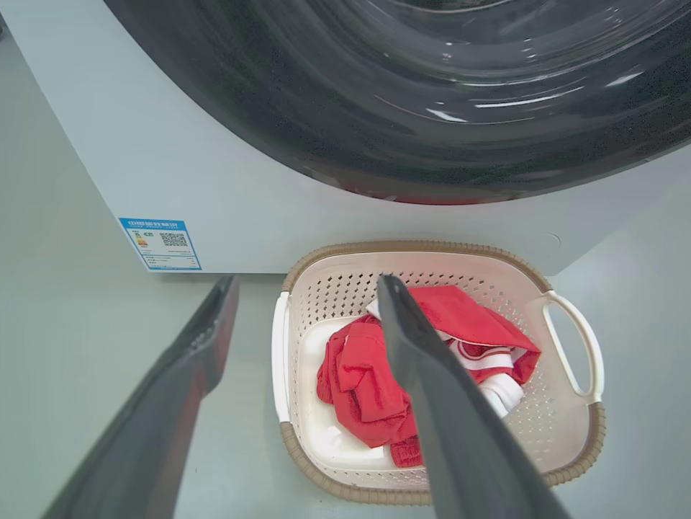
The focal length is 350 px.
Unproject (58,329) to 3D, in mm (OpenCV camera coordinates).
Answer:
(-358, 86, 394)

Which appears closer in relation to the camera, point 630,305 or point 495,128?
point 495,128

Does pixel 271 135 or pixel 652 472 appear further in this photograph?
pixel 652 472

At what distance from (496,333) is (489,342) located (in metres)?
0.01

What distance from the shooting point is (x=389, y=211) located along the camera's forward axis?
376 millimetres

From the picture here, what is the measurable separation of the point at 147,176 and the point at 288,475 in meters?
0.34

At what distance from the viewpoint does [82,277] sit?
1.431ft

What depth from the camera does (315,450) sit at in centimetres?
35.1

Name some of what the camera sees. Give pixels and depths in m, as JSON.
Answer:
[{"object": "laundry basket", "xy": [571, 425], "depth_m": 0.336}]

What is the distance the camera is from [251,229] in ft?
1.27

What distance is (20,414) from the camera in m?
0.33

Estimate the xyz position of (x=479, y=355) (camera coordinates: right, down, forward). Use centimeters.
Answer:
(14.6, 10.5, 39.5)

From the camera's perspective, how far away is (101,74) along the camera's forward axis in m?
0.23

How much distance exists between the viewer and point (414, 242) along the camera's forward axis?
0.39m

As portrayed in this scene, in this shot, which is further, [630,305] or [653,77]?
[630,305]

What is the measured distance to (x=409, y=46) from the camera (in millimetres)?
249

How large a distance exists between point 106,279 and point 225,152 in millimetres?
293

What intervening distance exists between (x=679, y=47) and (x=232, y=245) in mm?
409
